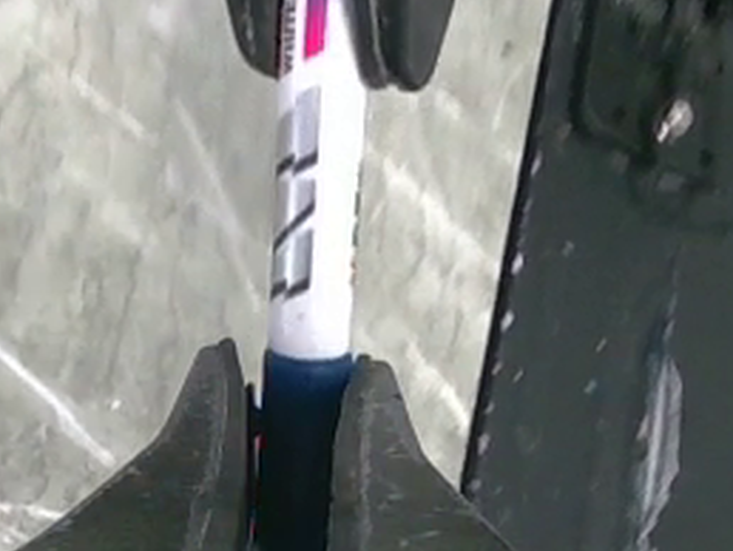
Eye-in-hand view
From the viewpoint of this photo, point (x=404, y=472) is 101 millimetres away.
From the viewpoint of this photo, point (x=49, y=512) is 286 millimetres away.
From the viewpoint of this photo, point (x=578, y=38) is 406 millimetres away.
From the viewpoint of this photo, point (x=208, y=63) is 340 millimetres away.
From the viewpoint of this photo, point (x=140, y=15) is 334 millimetres away.
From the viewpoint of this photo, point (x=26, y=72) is 314 millimetres away.
